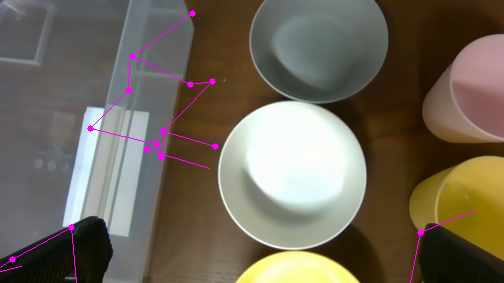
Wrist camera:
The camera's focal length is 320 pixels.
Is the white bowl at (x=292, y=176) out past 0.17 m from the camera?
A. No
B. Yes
B
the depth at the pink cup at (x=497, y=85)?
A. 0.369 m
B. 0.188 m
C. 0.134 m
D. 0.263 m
D
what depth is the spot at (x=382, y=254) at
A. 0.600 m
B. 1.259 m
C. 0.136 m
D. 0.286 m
D
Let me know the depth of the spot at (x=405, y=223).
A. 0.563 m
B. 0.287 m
B
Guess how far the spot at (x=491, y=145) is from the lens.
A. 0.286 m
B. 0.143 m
A
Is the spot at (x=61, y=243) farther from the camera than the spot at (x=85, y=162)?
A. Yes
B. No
B
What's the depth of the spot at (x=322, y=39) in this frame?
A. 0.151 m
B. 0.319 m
B
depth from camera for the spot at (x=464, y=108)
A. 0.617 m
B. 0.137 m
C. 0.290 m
C
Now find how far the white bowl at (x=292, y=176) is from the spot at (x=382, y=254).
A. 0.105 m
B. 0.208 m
A
